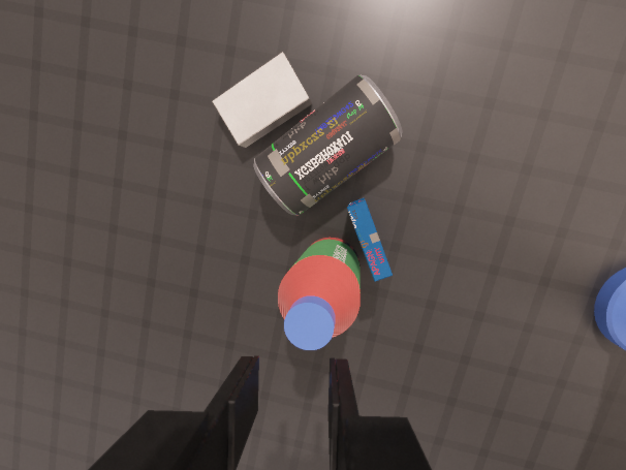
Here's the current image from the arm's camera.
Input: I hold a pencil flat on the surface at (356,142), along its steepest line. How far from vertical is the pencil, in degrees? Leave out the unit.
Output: 64
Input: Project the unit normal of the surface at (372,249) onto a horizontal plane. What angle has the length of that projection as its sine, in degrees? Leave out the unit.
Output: 0
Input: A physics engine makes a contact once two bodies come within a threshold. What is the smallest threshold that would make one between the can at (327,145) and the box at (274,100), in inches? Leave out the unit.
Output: 0.6
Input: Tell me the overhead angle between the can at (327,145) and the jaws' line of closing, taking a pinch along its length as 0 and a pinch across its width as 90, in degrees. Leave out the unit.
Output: 38
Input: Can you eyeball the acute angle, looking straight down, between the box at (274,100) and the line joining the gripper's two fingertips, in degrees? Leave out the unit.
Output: 32
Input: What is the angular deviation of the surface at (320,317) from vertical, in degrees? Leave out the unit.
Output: 90
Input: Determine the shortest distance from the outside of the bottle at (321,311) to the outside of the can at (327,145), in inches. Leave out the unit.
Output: 1.2
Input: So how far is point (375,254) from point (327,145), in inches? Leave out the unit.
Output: 3.8
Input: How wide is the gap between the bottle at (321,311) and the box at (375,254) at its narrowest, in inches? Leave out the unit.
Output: 0.4
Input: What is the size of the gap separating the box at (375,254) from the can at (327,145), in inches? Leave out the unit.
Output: 0.7
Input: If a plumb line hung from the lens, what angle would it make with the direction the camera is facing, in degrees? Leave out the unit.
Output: 11
